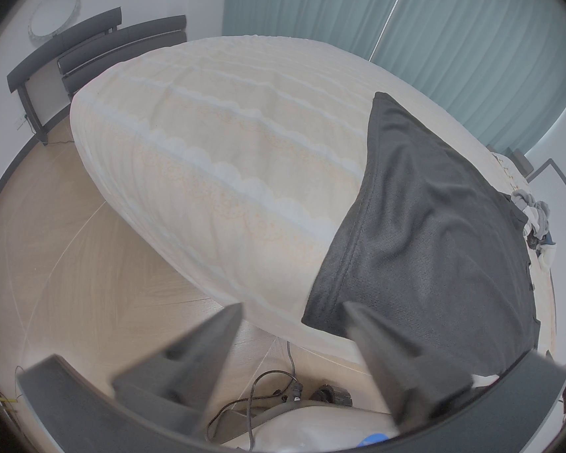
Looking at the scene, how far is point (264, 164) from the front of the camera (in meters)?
0.129

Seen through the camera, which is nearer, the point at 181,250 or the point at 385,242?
the point at 385,242

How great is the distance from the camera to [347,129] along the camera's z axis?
182 millimetres

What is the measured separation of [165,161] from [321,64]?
0.496m

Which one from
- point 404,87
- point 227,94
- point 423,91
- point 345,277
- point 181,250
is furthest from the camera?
point 423,91

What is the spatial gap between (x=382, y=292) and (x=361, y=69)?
0.769 meters

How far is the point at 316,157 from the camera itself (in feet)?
0.477

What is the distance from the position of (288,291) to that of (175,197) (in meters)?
0.105

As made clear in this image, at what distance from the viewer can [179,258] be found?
167mm

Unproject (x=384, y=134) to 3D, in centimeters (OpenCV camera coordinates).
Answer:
(13.5, -12.3, 19.0)

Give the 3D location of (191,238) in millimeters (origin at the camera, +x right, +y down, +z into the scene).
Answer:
(-69, 9, 121)

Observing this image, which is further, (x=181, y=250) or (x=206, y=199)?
(x=181, y=250)

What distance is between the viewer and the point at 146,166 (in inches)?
4.64

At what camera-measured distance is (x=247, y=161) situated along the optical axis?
12.7 cm

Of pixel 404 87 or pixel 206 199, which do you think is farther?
pixel 404 87

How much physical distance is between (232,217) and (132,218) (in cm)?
17.0

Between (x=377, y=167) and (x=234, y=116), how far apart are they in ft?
0.492

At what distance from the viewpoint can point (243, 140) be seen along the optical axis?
0.448 feet

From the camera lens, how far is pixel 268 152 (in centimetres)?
13.6

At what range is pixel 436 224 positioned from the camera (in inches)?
5.10

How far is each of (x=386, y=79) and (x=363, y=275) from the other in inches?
34.57

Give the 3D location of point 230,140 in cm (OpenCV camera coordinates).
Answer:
(-4.5, -7.3, 13.4)

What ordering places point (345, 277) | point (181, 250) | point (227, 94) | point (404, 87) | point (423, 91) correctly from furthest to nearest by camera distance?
1. point (423, 91)
2. point (404, 87)
3. point (227, 94)
4. point (181, 250)
5. point (345, 277)
